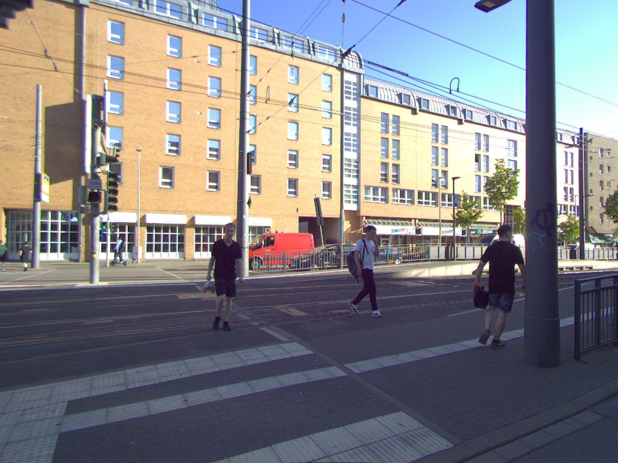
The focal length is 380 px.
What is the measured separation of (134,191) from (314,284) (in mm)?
25270

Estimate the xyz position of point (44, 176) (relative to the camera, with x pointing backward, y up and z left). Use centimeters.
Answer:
(-2739, 362, 1796)

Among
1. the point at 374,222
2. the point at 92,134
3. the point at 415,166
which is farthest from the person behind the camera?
the point at 415,166

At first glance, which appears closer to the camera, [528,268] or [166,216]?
[528,268]

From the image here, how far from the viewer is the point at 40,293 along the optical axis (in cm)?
1058

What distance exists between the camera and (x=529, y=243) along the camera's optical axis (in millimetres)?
4307

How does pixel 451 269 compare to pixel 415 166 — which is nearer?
pixel 451 269

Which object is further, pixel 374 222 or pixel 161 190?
pixel 374 222

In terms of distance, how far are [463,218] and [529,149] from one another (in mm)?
38626

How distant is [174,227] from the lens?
1559 inches

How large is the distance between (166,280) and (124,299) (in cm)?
449

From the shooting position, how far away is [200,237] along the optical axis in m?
34.9

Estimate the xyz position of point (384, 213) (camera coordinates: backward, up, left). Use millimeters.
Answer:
(-43363, 1985, -8795)

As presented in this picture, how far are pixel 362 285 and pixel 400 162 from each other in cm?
3936

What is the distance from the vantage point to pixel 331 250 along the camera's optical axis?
2002 cm

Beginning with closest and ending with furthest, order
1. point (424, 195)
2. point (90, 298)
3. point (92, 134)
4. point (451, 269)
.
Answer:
point (90, 298) < point (451, 269) < point (92, 134) < point (424, 195)

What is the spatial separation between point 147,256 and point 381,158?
1030 inches

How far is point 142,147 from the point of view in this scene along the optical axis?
32790mm

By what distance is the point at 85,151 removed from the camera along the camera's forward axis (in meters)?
30.2

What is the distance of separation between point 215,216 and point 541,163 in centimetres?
3263

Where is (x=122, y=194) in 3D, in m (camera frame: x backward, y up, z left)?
(-32.10, 2.86, 15.04)

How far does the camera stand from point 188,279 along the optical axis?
1375 centimetres

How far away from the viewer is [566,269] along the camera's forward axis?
60.4ft
